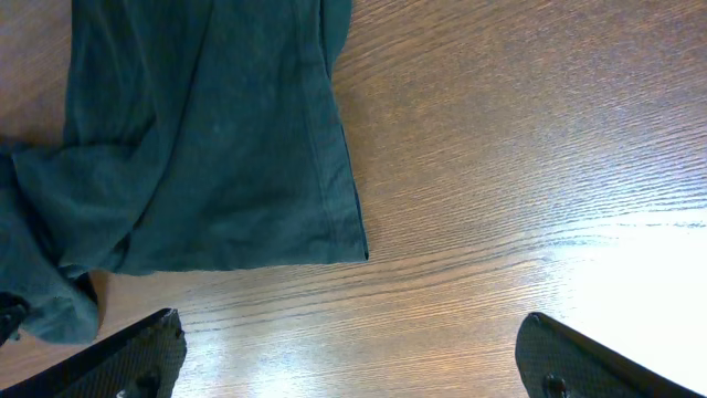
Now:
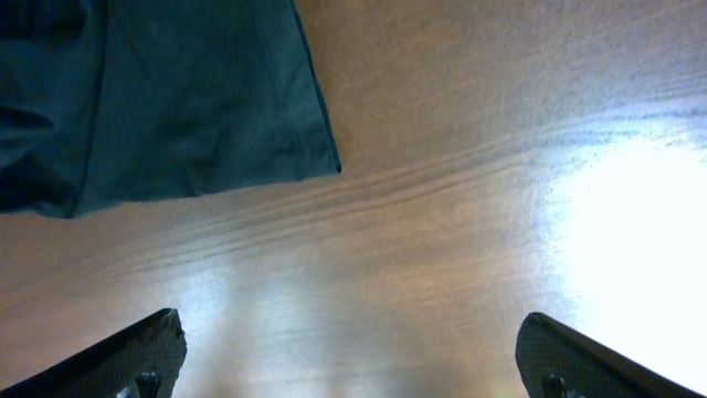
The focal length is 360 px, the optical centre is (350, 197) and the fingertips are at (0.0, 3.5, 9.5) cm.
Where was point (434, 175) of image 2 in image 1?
[456, 265]
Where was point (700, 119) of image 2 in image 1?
[697, 229]
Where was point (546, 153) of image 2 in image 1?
[559, 251]
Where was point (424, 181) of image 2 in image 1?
[446, 270]
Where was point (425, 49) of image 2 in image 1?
[449, 157]
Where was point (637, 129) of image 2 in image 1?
[642, 235]
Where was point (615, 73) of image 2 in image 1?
[617, 187]
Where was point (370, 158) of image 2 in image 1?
[397, 246]
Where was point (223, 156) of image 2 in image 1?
[262, 238]
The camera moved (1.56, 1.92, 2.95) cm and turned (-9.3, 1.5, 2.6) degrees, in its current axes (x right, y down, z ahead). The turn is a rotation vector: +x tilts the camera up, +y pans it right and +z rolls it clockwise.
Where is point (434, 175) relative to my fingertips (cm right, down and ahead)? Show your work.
Same point in image 1: (456, 265)
Lens distortion: small
Without the rotation = (456, 265) rotated by (9.3, -1.5, -2.6) degrees = (446, 201)
Shift in y = 201 - 175 = 26 px
Pixels from centre = 201 - 197 = 4 px
Depth = (focal length * move down - pixels from centre * move ahead) / shift = (360 * 1.92 - 4 * 2.95) / 26 = (691.2 - 11.8) / 26 = 679.4 / 26 = 26.1 cm
Right of the camera = (x - centre x) * depth / focal length = (434 - 350) * 26.1 / 360 = 6.1 cm
Down from the camera = (y - centre y) * depth / focal length = (175 - 197) * 26.1 / 360 = -1.6 cm
Offset = (right, down, depth) - fingertips = (6.1, -1.6, 26.1) - (0.0, 3.5, 9.5) = (6.1, -5.1, 16.6) cm
Between the fingers? no
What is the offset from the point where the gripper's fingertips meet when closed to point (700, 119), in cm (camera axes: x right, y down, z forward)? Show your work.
Same point in image 1: (697, 229)
Lens distortion: small
Without the rotation = (697, 229) rotated by (9.3, -1.5, -2.6) degrees = (680, 155)
Shift in y = 155 - 119 = 36 px
Pixels from centre = 155 - 197 = -42 px
Depth = (focal length * move down - pixels from centre * move ahead) / shift = (360 * 1.92 - (-42) * 2.95) / 36 = (691.2 - (-123.9)) / 36 = 815.1 / 36 = 22.6 cm
Right of the camera ~ 22.3 cm
Down from the camera ~ -4.9 cm
Offset = (right, down, depth) - fingertips = (22.3, -4.9, 22.6) - (0.0, 3.5, 9.5) = (22.3, -8.4, 13.1) cm
Between the fingers? no
